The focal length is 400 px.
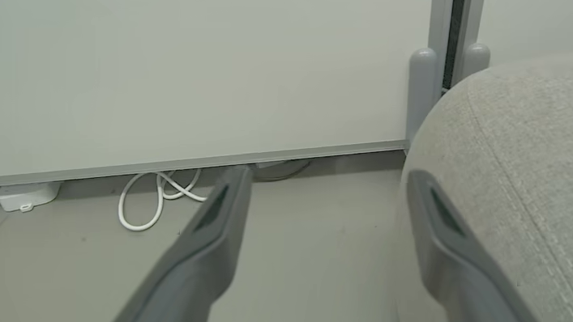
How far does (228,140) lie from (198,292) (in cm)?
60.3

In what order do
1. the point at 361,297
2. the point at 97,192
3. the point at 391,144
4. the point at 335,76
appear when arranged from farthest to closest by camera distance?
1. the point at 97,192
2. the point at 391,144
3. the point at 335,76
4. the point at 361,297

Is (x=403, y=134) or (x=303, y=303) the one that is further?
(x=403, y=134)

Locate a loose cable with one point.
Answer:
(173, 187)

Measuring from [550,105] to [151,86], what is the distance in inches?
21.24

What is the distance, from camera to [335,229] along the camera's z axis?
0.63 m

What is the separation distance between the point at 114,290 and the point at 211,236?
59.0cm

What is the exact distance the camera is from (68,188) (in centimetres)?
81.1

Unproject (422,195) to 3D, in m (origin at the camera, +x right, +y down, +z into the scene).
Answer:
(0.032, 0.008, 0.091)

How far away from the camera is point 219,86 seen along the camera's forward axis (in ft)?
2.00

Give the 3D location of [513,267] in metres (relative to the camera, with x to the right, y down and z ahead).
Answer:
(0.103, 0.049, 0.168)

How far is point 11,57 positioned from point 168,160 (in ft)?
0.85

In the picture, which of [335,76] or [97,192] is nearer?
[335,76]

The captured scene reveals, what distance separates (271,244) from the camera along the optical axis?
62.5 cm

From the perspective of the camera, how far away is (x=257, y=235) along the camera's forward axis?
64.3 cm

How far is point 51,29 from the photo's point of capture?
1.864ft

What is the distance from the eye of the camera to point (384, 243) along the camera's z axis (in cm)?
59.3

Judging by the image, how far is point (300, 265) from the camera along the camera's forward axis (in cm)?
58.5
